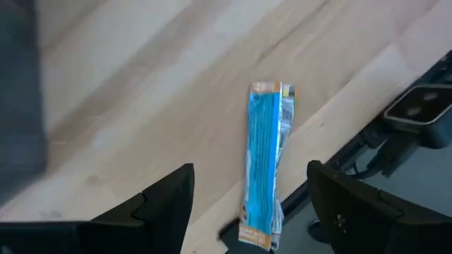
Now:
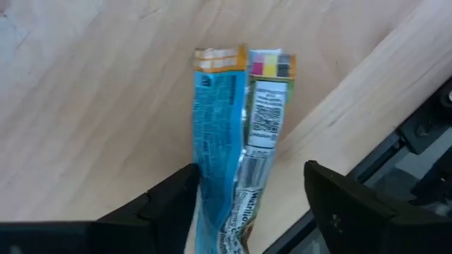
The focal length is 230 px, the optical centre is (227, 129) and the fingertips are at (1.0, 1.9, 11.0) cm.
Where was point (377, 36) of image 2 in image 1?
[345, 78]
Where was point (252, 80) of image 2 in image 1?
[281, 96]
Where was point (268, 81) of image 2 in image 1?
[286, 98]
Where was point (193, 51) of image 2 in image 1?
[252, 82]
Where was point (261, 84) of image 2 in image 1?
[284, 99]
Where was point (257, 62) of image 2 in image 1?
[282, 88]
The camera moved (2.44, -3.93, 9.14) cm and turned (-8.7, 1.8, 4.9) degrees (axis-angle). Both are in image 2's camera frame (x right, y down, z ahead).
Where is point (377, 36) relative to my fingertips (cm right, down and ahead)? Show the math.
Match in image 1: (345, 78)
Lens distortion: small
Without the rotation = (345, 78) rotated by (8.7, -1.8, -4.9) degrees = (335, 31)
Parallax in x = 335 - 377 = -42 px
Pixels from centre = 335 - 227 = 108 px
Depth = (focal length * move right - pixels from centre * move ahead) / parallax = (230 * 2.44 - 108 * 9.14) / (-42) = (561.2 - 987.12) / (-42) = -425.92 / (-42) = 10.1 cm
Right of the camera ~ 6.7 cm
Down from the camera ~ -4.2 cm
Offset = (right, down, depth) - fingertips = (6.7, -4.2, 10.1) - (1.0, 1.9, 11.0) = (5.7, -6.1, -0.9) cm
Is that point where the fingertips would close? no
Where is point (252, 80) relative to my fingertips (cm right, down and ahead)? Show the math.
Match in image 1: (281, 96)
Lens distortion: small
Without the rotation = (281, 96) rotated by (8.7, -1.8, -4.9) degrees = (271, 55)
Parallax in y = 55 - 80 = -25 px
Pixels from centre = 55 - 129 = -74 px
Depth = (focal length * move down - pixels from centre * move ahead) / parallax = (230 * (-3.93) - (-74) * 9.14) / (-25) = (-903.9 - (-676.36)) / (-25) = -227.54 / (-25) = 9.1 cm
Right of the camera = (x - centre x) * depth / focal length = (252 - 227) * 9.1 / 230 = 1.0 cm
Down from the camera = (y - centre y) * depth / focal length = (80 - 129) * 9.1 / 230 = -1.9 cm
Offset = (right, down, depth) - fingertips = (1.0, -1.9, 9.1) - (1.0, 1.9, 11.0) = (0.0, -3.8, -1.9) cm
Is that point where the fingertips would close? no
